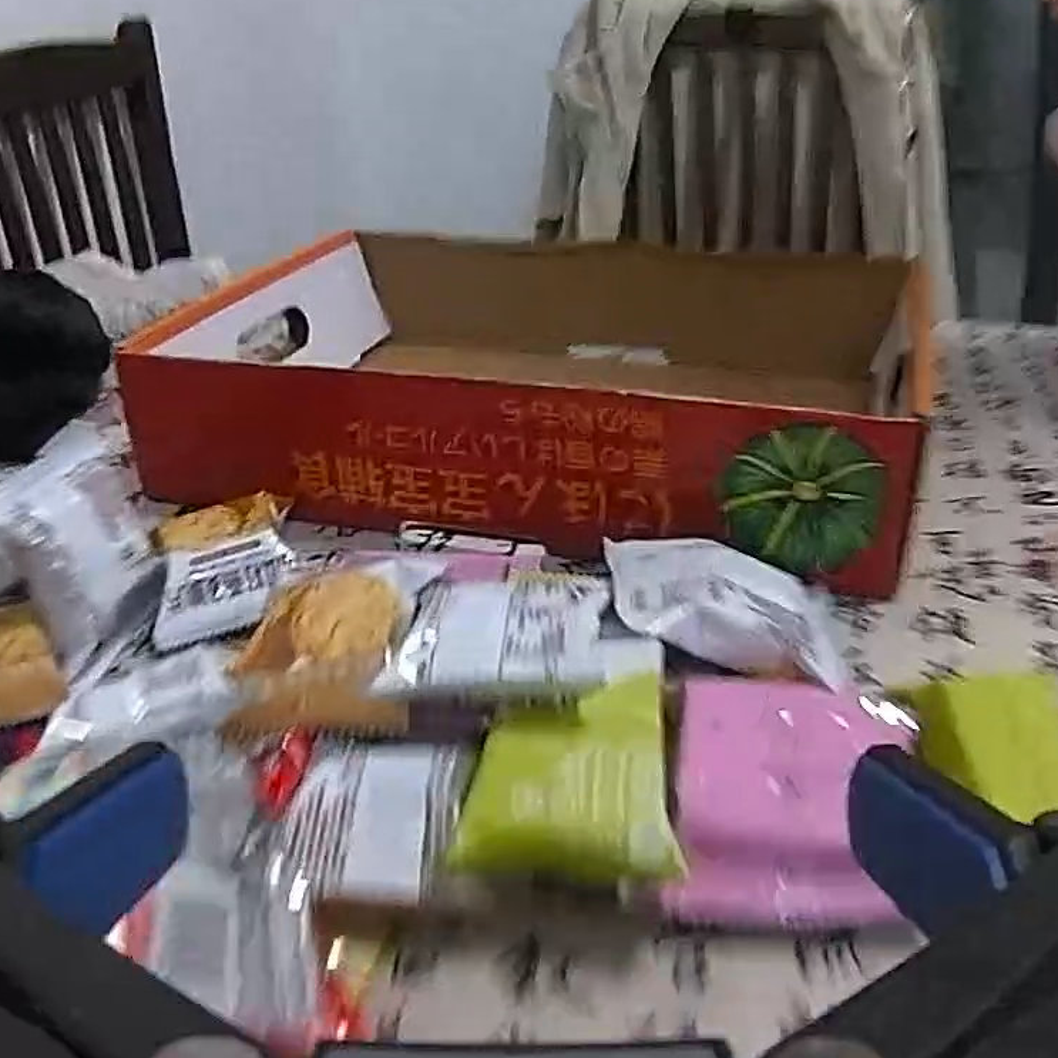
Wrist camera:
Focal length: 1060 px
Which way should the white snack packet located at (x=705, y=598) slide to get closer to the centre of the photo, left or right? left
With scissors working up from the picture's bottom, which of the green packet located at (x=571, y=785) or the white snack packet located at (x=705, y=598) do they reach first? the green packet
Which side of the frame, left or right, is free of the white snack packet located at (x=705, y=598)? left
